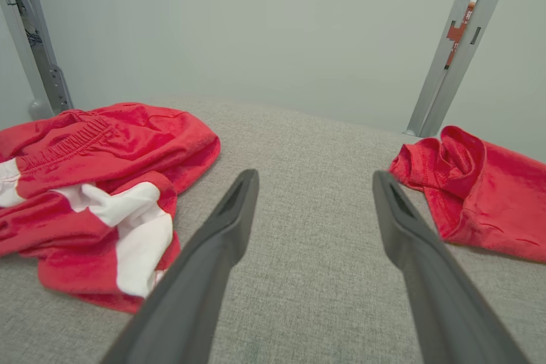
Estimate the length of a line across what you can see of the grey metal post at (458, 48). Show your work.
True size ≈ 8.1 cm
Opposite edges: (439, 41), (474, 54)
Apparent size = sqrt((474 - 439)^2 + (54 - 41)^2) = 37 px
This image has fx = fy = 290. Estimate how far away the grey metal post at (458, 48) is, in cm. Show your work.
Depth = focal length * true size / apparent size = 290 * 8.1 / 37 = 63.5 cm
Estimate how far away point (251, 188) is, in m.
0.096
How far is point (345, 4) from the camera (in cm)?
59.1
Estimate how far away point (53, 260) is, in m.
0.163
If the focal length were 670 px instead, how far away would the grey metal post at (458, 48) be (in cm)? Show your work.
Depth = focal length * true size / apparent size = 670 * 8.1 / 37 = 146.7 cm
